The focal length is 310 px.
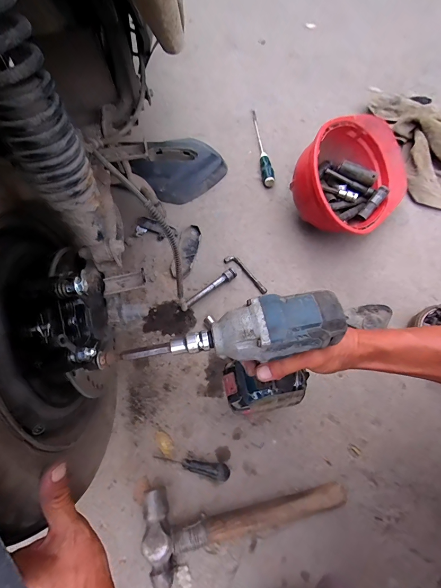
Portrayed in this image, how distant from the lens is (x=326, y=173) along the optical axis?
68.1 centimetres

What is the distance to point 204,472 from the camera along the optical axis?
1.623 ft

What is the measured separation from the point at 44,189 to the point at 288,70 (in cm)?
92.5

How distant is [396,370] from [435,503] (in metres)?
0.309

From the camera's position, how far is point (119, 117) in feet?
1.644

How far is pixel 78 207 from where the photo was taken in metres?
0.285

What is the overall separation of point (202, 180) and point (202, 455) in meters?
0.579

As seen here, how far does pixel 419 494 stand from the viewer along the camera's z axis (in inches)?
19.08

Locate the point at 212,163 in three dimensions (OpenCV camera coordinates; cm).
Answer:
(-1.9, -31.7, 74.1)

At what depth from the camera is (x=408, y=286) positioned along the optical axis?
63.1 centimetres

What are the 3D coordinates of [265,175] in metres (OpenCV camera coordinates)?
(0.111, -0.290, 0.747)

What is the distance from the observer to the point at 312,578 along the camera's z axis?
44.8cm

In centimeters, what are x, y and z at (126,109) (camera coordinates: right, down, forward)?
(-15.2, -29.9, 49.5)

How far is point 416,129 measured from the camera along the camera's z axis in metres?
0.750

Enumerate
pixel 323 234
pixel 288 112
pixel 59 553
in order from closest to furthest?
pixel 59 553, pixel 323 234, pixel 288 112

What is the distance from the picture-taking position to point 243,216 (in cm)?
72.0

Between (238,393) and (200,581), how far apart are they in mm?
292

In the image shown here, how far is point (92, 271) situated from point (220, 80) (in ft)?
2.753

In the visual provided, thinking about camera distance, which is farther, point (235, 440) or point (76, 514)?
point (235, 440)

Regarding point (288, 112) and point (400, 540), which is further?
point (288, 112)

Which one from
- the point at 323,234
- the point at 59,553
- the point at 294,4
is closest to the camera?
the point at 59,553

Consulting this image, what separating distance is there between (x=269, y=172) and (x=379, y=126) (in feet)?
0.797

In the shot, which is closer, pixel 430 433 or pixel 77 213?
pixel 77 213
